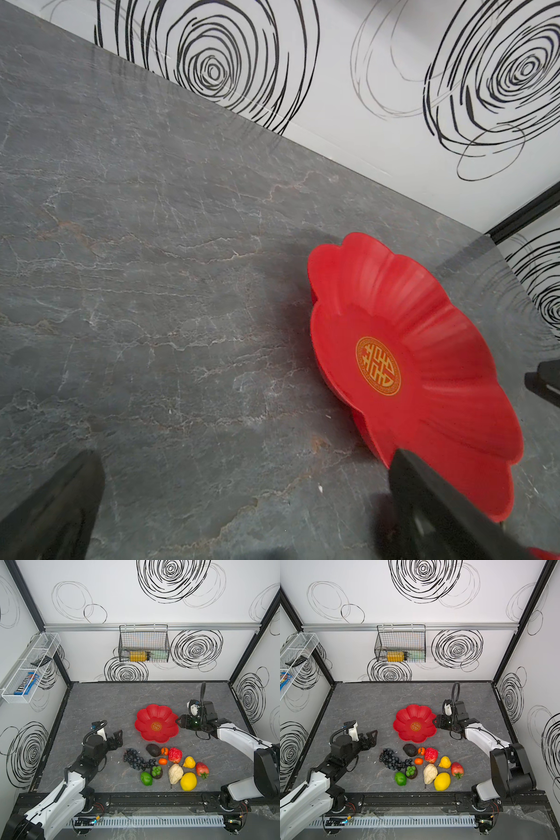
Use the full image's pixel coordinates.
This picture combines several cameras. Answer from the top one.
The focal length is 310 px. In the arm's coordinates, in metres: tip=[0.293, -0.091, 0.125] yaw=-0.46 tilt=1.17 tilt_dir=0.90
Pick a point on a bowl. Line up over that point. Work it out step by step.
Bowl: at (432, 315)
Spot straight below the gripper: (150, 504)
Gap right in the picture ≈ 0.294 m
Gap up in the picture ≈ 0.179 m
Picture right, in the arm's axes = (cos(yaw), sin(yaw)) = (cos(-0.46), sin(-0.46)) = (0.896, -0.444)
Picture up, in the arm's axes = (-sin(yaw), cos(yaw)) = (0.444, 0.896)
Move = gap right × picture right + gap up × picture up = 0.294 × (0.896, -0.444) + 0.179 × (0.444, 0.896) = (0.343, 0.030) m
Target = tip + move = (0.293, -0.091) + (0.343, 0.030) = (0.636, -0.061) m
Distance to move = √(0.343² + 0.030²) = 0.344 m
Lined up before the move (within 0.02 m)? 0.344 ≥ 0.02, so no
